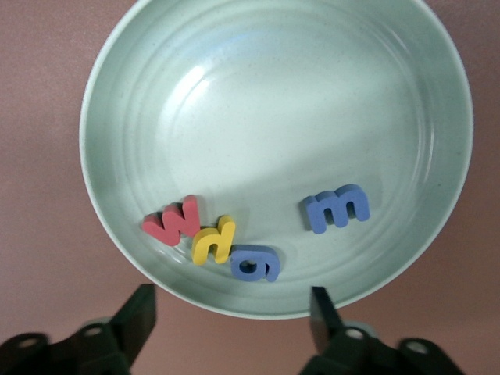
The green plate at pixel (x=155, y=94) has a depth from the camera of 16.2 cm.
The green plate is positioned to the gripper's left.
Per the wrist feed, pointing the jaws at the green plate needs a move up.
